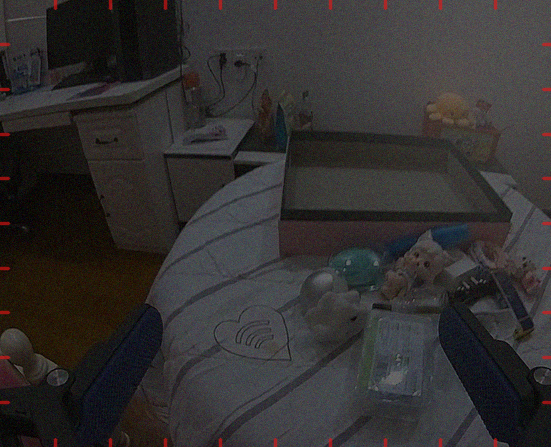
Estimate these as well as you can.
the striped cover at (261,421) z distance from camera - 22.0 centimeters
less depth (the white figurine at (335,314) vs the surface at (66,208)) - The white figurine at (335,314)
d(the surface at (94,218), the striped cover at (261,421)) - 177.9 centimeters
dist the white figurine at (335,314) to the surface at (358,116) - 136.0 centimeters
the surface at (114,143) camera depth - 112.9 centimeters
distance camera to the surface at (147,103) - 112.3 centimeters
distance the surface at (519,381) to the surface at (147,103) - 128.7 centimeters
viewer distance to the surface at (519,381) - 5.9 centimeters
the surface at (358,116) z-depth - 145.1 centimeters
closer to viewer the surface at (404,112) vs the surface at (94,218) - The surface at (404,112)
